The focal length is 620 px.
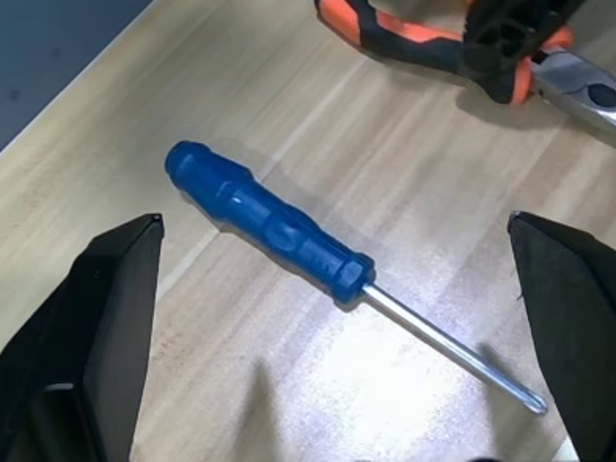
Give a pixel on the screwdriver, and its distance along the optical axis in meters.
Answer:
(272, 223), 0.232 meters

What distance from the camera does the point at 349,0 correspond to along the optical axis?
263 mm

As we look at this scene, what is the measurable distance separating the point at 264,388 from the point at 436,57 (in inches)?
5.80

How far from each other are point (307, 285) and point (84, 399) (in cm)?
15.4

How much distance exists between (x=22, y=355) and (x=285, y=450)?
14.4 cm

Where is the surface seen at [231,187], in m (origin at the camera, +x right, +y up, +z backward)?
(-0.029, 0.016, -0.235)

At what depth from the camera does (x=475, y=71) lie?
0.783 ft

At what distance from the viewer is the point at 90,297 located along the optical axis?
0.09 meters

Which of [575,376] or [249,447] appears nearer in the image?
[575,376]

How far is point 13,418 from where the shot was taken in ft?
0.25

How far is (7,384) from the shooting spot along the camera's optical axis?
3.14 inches

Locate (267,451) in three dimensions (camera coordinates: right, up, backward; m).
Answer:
(-0.014, -0.076, -0.214)

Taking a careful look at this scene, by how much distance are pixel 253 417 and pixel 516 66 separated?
6.38 inches

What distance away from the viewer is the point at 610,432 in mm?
90

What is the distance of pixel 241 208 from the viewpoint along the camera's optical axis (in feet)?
0.77

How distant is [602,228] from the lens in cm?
22.1
